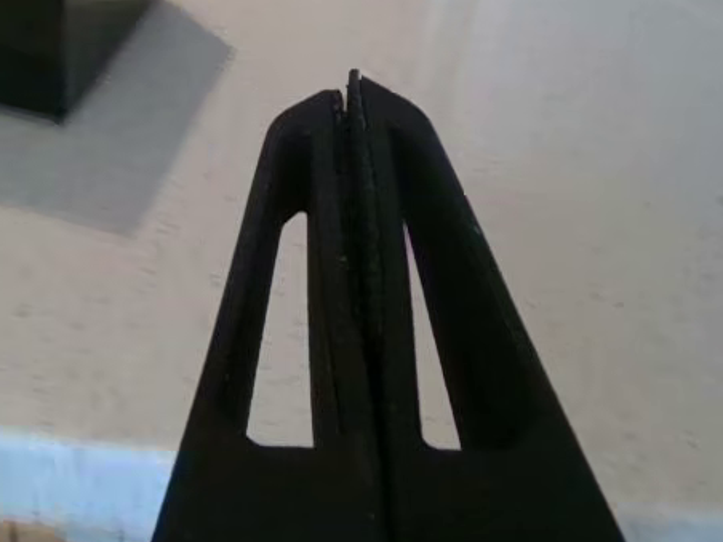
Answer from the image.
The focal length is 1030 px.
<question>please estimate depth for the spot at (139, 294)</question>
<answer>The camera is 34.3cm from the spot at (139, 294).</answer>
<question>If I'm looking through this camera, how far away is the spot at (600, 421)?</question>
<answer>Maybe 34.6cm.</answer>
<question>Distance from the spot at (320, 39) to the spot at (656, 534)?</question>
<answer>Looks like 26.5cm.</answer>
